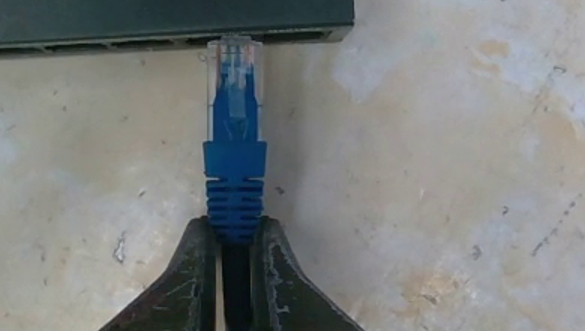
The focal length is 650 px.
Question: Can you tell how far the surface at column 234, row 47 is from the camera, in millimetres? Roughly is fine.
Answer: 133 millimeters

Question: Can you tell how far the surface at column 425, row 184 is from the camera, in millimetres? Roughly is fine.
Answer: 154 millimeters

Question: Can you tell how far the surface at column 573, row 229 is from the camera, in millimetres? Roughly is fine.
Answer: 156 millimeters

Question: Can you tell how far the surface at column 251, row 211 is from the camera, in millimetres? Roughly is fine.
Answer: 138 millimeters

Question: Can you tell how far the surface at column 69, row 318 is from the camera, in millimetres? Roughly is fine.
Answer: 152 millimeters

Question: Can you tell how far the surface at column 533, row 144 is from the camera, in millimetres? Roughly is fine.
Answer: 155 millimeters

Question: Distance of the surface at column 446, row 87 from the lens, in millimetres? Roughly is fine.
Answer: 154 millimeters

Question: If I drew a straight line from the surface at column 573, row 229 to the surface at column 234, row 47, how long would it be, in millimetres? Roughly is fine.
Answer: 90 millimeters

